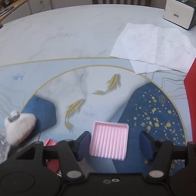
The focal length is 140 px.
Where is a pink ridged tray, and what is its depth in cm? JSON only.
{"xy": [109, 140], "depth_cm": 15.8}
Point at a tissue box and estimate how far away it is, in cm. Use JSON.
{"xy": [182, 11], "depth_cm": 28.2}
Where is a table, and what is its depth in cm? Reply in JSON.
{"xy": [62, 36], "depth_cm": 28.9}
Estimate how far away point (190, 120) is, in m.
0.178
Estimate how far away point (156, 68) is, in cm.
22.8
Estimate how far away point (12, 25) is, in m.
0.379
